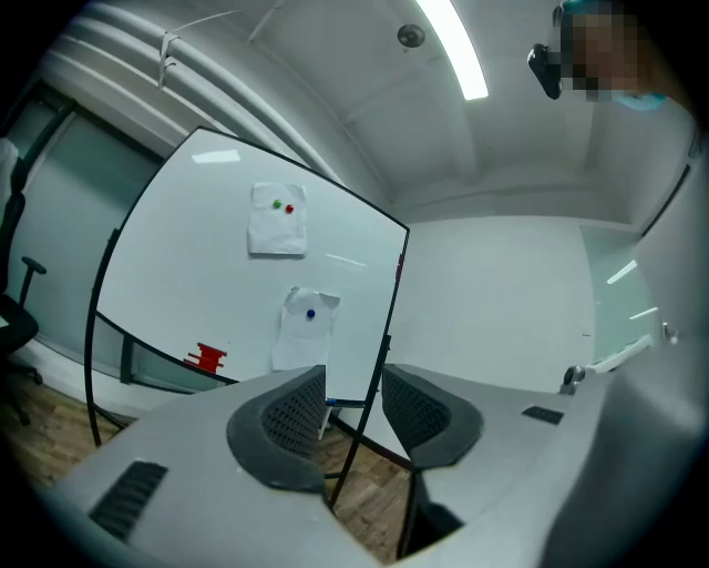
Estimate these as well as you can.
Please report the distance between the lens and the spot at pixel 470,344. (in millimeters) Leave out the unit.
1126
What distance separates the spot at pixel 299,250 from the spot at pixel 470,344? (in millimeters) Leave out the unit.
1371
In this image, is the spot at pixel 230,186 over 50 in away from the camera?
no
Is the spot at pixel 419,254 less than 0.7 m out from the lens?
no
